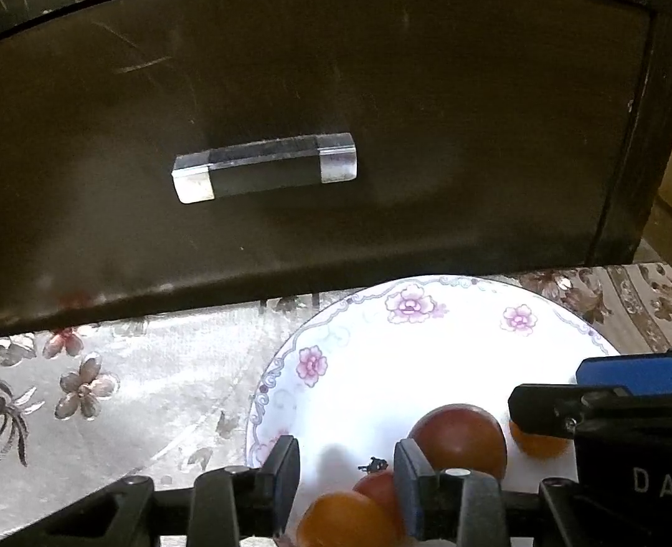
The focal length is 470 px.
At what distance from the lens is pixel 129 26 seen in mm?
174

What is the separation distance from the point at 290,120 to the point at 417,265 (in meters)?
0.12

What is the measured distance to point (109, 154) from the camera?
211mm

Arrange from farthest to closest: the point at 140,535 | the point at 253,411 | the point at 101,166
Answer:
the point at 101,166, the point at 253,411, the point at 140,535

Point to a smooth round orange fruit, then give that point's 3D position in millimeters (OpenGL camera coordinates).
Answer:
(344, 532), at (2, -80, -128)

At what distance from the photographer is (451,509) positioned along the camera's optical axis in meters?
0.10

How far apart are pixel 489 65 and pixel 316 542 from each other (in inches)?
8.88

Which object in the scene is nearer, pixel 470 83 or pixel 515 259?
pixel 470 83

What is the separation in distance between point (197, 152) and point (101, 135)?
0.167 ft

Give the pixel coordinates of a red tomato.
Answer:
(378, 488)

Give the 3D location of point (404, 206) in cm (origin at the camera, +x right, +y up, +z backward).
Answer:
(3.8, 3.8, -26.0)

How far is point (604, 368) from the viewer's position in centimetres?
15.5

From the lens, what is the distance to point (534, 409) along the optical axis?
0.15 metres

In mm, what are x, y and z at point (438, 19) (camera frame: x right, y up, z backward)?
(47, 123, -195)

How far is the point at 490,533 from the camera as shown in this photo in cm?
7.0

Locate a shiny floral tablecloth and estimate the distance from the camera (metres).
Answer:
(108, 382), 0.233 metres

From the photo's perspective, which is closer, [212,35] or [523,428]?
[523,428]

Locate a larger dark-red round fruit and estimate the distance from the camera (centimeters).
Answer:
[459,438], 15.6 centimeters

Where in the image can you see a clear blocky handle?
(265, 167)

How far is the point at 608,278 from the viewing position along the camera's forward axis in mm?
277

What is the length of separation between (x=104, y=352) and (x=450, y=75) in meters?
0.24

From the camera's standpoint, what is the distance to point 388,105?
22.1cm

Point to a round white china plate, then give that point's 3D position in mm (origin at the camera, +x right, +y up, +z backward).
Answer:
[344, 357], at (4, -41, -225)
